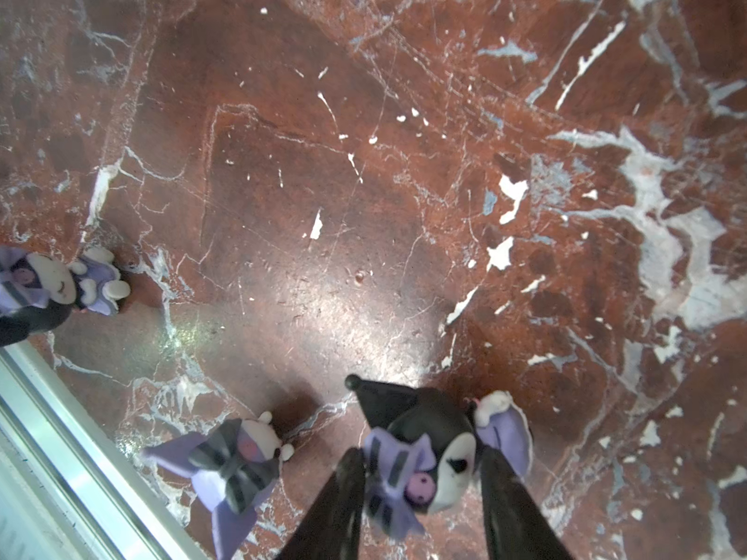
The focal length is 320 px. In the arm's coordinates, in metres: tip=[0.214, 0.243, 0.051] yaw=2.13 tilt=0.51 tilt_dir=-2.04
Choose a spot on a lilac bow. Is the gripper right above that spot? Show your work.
Lilac bow: pixel (394, 459)
Where the gripper would land: (415, 462)
Gap right in the picture ≈ -0.005 m
Gap up in the picture ≈ 0.003 m
Picture right, in the arm's axes = (cos(yaw), sin(yaw)) = (cos(2.13), sin(2.13)) = (-0.531, 0.848)
Picture up, in the arm's axes = (-sin(yaw), cos(yaw)) = (-0.848, -0.531)
Move = gap right × picture right + gap up × picture up = -0.005 × (-0.531, 0.848) + 0.003 × (-0.848, -0.531) = (0.000, -0.006) m
Target = tip + move = (0.214, 0.243) + (0.000, -0.006) = (0.214, 0.237) m
Length of the move = √(0.000² + (-0.006)²) = 0.006 m
Lined up (within 0.02 m)? 0.006 < 0.02, so yes
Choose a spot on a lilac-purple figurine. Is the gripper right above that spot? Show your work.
Lilac-purple figurine: pixel (229, 463)
Where the gripper would land: (415, 462)
Gap right in the picture ≈ -0.077 m
Gap up in the picture ≈ -0.016 m
Picture right, in the arm's axes = (cos(yaw), sin(yaw)) = (cos(2.13), sin(2.13)) = (-0.531, 0.848)
Picture up, in the arm's axes = (-sin(yaw), cos(yaw)) = (-0.848, -0.531)
Move = gap right × picture right + gap up × picture up = -0.077 × (-0.531, 0.848) + (-0.016) × (-0.848, -0.531) = (0.054, -0.057) m
Target = tip + move = (0.214, 0.243) + (0.054, -0.057) = (0.268, 0.186) m
Length of the move = √(0.054² + (-0.057)²) = 0.079 m
Lined up (within 0.02 m)? 0.079 ≥ 0.02, so no
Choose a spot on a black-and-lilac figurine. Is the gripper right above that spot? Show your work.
Black-and-lilac figurine: pixel (80, 286)
Where the gripper would land: (415, 462)
Gap right in the picture ≈ -0.185 m
Gap up in the picture ≈ 0.047 m
Picture right, in the arm's axes = (cos(yaw), sin(yaw)) = (cos(2.13), sin(2.13)) = (-0.531, 0.848)
Picture up, in the arm's axes = (-sin(yaw), cos(yaw)) = (-0.848, -0.531)
Move = gap right × picture right + gap up × picture up = -0.185 × (-0.531, 0.848) + 0.047 × (-0.848, -0.531) = (0.058, -0.182) m
Target = tip + move = (0.214, 0.243) + (0.058, -0.182) = (0.272, 0.061) m
Length of the move = √(0.058² + (-0.182)²) = 0.191 m
Lined up (within 0.02 m)? 0.191 ≥ 0.02, so no
